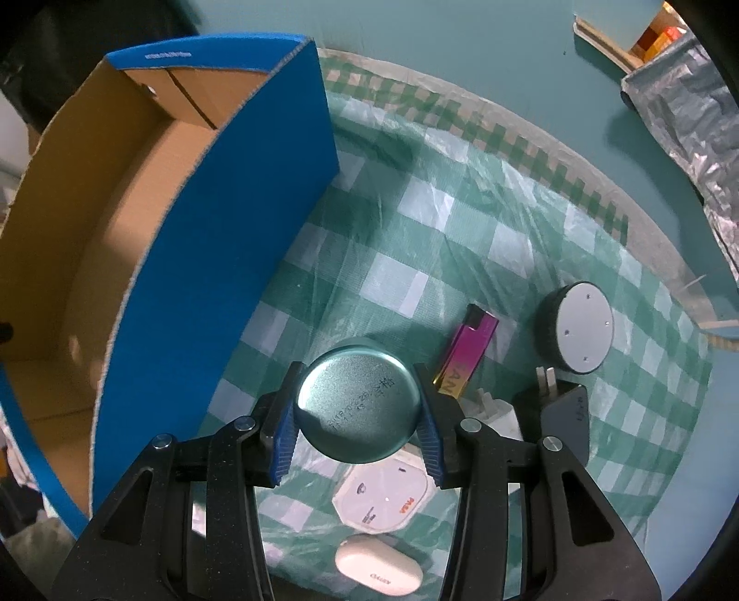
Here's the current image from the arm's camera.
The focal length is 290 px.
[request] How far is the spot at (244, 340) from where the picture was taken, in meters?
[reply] Close to 0.175 meters.
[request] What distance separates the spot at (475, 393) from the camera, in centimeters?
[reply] Around 16.4 centimeters.
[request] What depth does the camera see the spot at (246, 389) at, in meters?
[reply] Around 0.172 meters.
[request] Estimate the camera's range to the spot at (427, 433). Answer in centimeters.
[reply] About 8.3 centimeters from the camera.
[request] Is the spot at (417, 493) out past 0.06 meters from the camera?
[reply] yes
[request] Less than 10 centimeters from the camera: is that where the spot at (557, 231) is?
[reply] no
